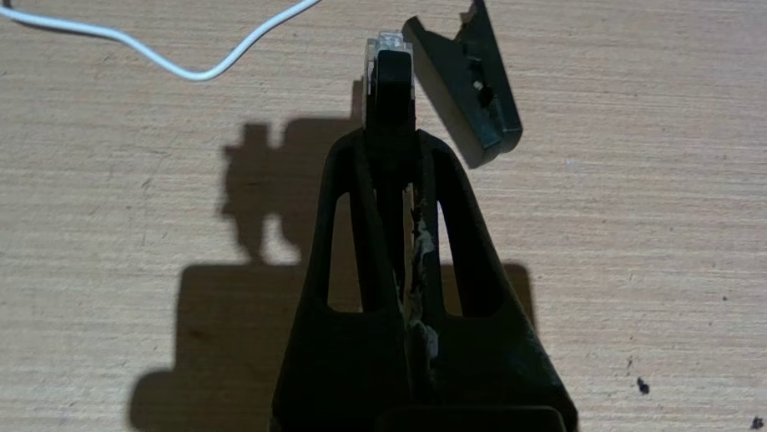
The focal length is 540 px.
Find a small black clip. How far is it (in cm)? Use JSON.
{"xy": [461, 75], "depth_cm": 18.0}
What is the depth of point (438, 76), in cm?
18.2
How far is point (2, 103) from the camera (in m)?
0.188
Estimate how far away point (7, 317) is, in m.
0.168
